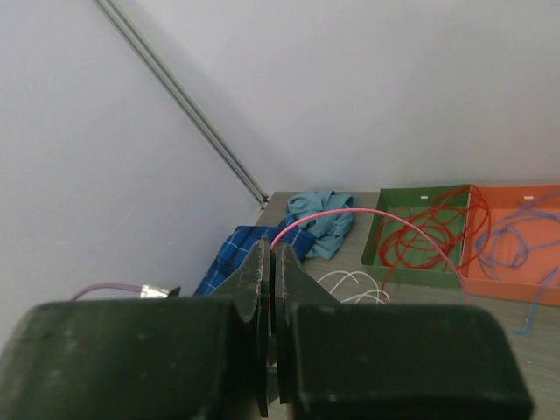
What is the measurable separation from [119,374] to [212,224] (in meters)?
0.971

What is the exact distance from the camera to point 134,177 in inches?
31.62

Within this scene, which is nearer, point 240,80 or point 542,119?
point 542,119

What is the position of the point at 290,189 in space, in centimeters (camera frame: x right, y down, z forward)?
(2.9, -6.0, 103.0)

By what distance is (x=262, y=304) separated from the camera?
0.265ft

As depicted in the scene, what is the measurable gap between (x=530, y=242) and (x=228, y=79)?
2.237 feet

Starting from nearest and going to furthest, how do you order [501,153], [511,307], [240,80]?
[511,307]
[501,153]
[240,80]

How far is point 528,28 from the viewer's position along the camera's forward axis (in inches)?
17.85

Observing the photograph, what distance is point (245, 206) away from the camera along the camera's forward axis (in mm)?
1080

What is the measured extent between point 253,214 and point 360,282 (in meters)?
0.485

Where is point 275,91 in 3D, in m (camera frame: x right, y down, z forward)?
(-0.013, -0.256, 0.742)

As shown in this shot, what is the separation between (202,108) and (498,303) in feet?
2.562

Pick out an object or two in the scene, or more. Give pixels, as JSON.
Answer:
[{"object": "thin pink-red cable", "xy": [356, 209]}]

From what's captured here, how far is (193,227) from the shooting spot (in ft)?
3.071

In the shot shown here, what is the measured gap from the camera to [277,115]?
796mm

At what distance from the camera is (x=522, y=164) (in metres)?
0.620

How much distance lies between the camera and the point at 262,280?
0.319 feet

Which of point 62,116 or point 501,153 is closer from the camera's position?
point 501,153
